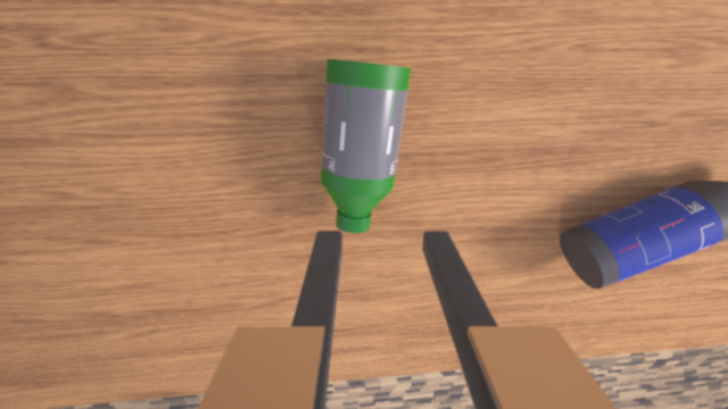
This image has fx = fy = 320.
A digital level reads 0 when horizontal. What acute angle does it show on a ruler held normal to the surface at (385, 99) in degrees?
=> 70 degrees.
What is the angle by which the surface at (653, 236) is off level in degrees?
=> 36 degrees.
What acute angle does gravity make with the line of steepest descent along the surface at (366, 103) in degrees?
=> 86 degrees.
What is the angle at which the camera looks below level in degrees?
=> 66 degrees.
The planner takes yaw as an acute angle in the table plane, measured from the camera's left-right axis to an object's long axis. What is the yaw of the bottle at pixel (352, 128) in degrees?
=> 84 degrees.
